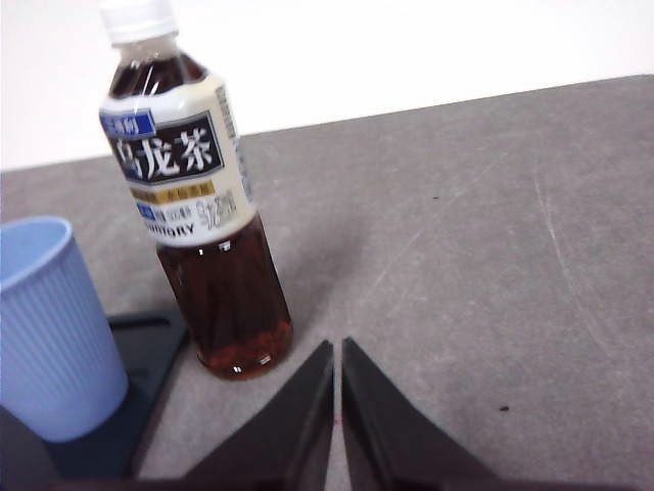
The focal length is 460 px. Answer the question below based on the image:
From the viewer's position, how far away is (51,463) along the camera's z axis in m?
0.25

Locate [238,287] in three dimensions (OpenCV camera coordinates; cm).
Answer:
(-4.9, 2.2, 23.5)

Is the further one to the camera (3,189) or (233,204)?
(3,189)

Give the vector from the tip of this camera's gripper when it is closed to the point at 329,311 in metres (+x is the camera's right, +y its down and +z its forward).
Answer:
(-0.005, 0.019, 0.206)

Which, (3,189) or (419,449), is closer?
(419,449)

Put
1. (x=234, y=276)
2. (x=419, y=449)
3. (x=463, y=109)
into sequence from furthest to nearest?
(x=463, y=109) → (x=234, y=276) → (x=419, y=449)

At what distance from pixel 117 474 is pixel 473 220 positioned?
314 mm

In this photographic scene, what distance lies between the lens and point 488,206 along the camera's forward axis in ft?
1.36

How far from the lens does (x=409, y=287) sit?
337mm

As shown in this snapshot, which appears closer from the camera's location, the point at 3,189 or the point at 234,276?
the point at 234,276

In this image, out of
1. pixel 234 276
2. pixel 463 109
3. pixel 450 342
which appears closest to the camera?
pixel 234 276

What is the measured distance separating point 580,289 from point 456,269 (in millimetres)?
83

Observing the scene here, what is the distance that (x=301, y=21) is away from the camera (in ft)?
2.04

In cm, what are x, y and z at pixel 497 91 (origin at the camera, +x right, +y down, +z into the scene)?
(23.5, -22.1, 67.1)

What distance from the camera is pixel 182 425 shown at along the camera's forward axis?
0.27 m

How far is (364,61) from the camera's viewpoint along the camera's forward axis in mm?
648

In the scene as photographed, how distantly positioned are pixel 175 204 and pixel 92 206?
421 mm

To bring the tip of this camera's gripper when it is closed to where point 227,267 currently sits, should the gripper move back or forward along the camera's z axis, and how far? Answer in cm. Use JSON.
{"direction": "forward", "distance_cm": 10.4}

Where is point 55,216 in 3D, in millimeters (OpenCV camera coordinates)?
(-332, -33, 550)

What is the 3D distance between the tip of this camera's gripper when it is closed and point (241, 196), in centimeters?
11.9

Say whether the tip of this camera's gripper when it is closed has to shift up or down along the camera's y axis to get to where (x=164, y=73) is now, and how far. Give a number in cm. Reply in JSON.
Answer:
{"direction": "up", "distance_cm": 10.0}

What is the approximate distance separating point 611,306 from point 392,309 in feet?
0.45

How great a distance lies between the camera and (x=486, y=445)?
0.23m

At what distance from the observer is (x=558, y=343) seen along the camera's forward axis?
0.27m

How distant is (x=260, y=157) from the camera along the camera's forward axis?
615 mm

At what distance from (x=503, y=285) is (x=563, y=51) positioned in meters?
0.48
